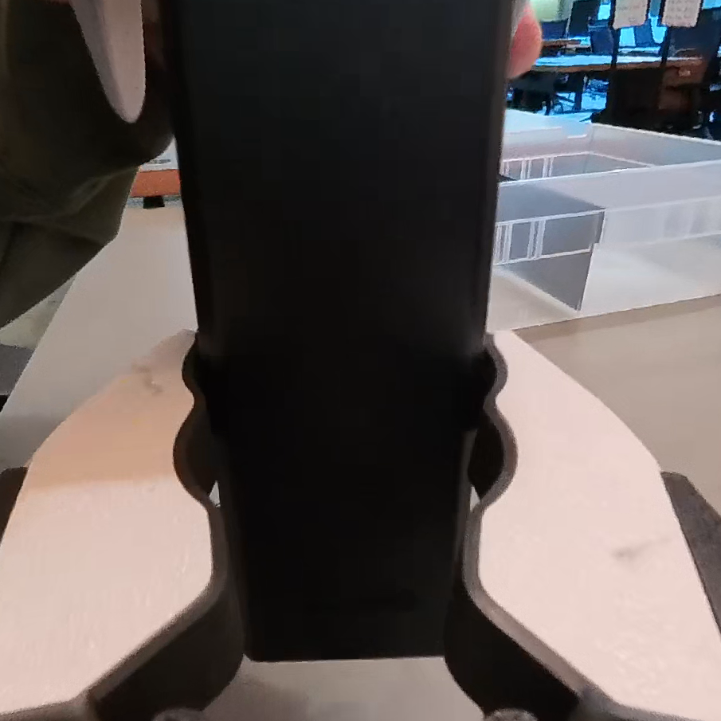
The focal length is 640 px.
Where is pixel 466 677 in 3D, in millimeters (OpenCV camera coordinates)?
(12, 38, 76)

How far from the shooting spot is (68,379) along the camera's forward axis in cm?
38.4

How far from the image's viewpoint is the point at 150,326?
0.460 m

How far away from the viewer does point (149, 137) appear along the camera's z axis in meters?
0.220

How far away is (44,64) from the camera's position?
19.3 centimetres

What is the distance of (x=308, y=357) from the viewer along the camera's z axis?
0.351 feet

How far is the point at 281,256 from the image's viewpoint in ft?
0.327

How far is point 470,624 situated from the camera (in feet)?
0.240

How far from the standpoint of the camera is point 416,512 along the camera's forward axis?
122 millimetres

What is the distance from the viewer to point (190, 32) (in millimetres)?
85
